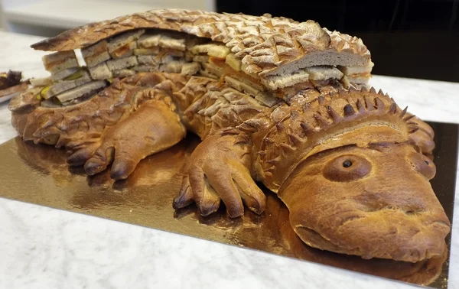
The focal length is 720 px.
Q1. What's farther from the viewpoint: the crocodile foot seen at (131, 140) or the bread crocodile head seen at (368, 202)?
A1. Comparing the crocodile foot seen at (131, 140) with the bread crocodile head seen at (368, 202), the object at greater depth is the crocodile foot.

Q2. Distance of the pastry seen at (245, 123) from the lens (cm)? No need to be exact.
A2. Looking through the camera, the pastry seen at (245, 123) is about 72 centimeters away.

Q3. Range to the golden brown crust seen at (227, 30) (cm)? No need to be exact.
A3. Measured from the camera, the golden brown crust seen at (227, 30) is 77 centimeters away.

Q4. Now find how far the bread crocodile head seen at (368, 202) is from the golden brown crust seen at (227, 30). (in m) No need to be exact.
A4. In the real scene, the golden brown crust seen at (227, 30) and the bread crocodile head seen at (368, 202) are separated by 0.26 meters, point to point.

